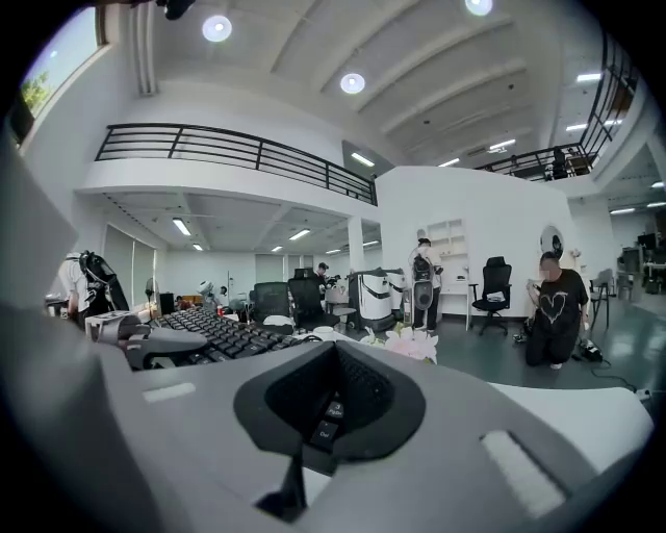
> Determine whether pixel (232, 156) is positioned at a distance of less than 1.5 m from the camera. Write 1 for yes and 0 for no.
0
> Based on this photo, what's the distance between pixel (346, 173) and pixel (316, 148)? Report lengths in meters. No need to be exact. Leave out the unit.
1.0
> Need to know the nearer one: pixel (395, 140) or pixel (346, 173).
pixel (346, 173)
